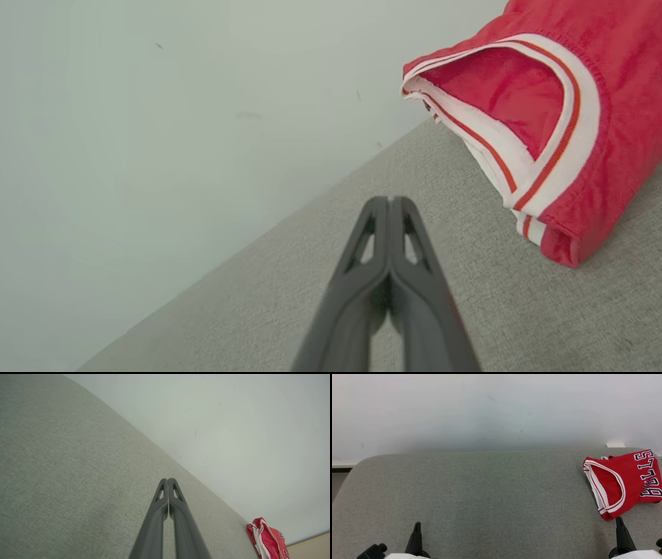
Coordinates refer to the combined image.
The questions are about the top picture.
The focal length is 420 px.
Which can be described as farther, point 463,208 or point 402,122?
point 402,122

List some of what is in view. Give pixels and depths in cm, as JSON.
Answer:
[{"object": "garment", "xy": [615, 39], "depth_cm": 19.5}]

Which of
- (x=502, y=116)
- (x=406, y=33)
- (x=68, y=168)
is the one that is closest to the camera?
(x=502, y=116)

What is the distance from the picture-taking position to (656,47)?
182 mm

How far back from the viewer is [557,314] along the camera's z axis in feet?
0.560

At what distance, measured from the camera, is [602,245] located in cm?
17.7

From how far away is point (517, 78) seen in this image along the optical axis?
0.235 metres

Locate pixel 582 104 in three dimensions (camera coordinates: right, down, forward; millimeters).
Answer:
(117, -39, 180)

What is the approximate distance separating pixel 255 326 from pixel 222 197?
46.2 centimetres

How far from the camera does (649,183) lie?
182 mm

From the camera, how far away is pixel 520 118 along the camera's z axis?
0.724 feet

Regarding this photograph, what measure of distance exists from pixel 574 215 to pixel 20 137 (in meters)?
0.869

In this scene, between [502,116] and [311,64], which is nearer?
[502,116]

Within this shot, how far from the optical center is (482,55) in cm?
25.2

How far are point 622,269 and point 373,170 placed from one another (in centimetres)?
26.2

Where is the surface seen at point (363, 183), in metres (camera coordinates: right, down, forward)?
(0.030, -0.002, 0.400)

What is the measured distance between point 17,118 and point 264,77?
420 millimetres

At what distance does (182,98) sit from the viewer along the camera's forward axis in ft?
2.307
